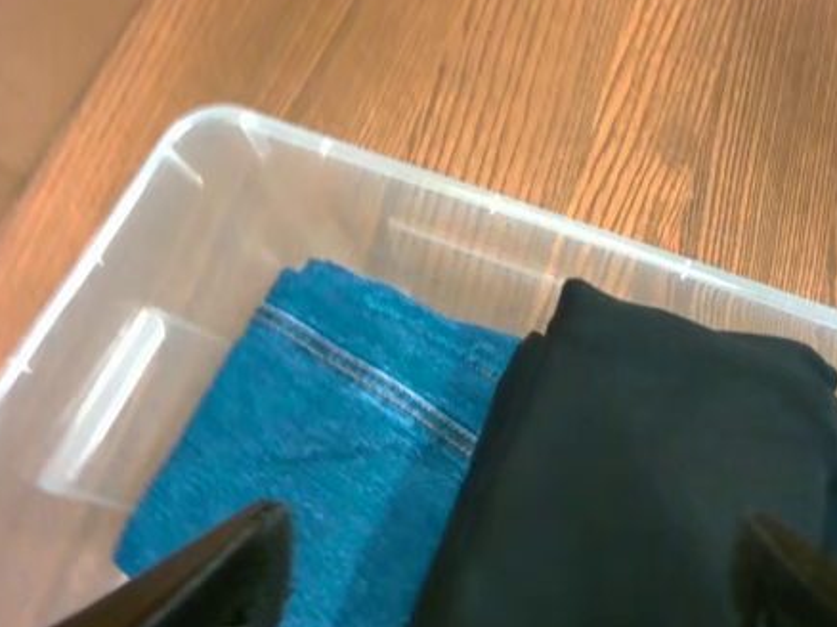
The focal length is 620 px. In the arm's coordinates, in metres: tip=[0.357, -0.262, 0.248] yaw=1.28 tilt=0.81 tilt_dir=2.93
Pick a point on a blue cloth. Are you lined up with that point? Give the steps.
Blue cloth: pixel (339, 417)
Where the gripper would land if lowered straight down: (541, 541)
Gap right in the image ~ -0.089 m
Gap up in the image ~ 0.051 m
Image right, in the arm's axes = (cos(yaw), sin(yaw)) = (cos(1.28), sin(1.28)) = (0.287, 0.958)
Image up, in the arm's axes = (-sin(yaw), cos(yaw)) = (-0.958, 0.287)
Move = gap right * image right + gap up * image up = -0.089 * (0.287, 0.958) + 0.051 * (-0.958, 0.287) = (-0.074, -0.071) m
New position = tip + move = (0.357, -0.262) + (-0.074, -0.071) = (0.283, -0.333) m
Distance to move = sqrt((-0.074)**2 + (-0.071)**2) = 0.103 m
Lined up (within 0.02 m)? 0.103 >= 0.02, so no
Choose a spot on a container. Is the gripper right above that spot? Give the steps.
Container: pixel (258, 197)
Where the gripper would land if lowered straight down: (541, 541)
Gap right in the image ~ -0.137 m
Gap up in the image ~ 0.156 m
Image right, in the arm's axes = (cos(yaw), sin(yaw)) = (cos(1.28), sin(1.28)) = (0.287, 0.958)
Image up, in the arm's axes = (-sin(yaw), cos(yaw)) = (-0.958, 0.287)
Move = gap right * image right + gap up * image up = -0.137 * (0.287, 0.958) + 0.156 * (-0.958, 0.287) = (-0.189, -0.086) m
New position = tip + move = (0.357, -0.262) + (-0.189, -0.086) = (0.168, -0.348) m
Distance to move = sqrt((-0.189)**2 + (-0.086)**2) = 0.208 m
Lined up (within 0.02 m)? 0.208 >= 0.02, so no
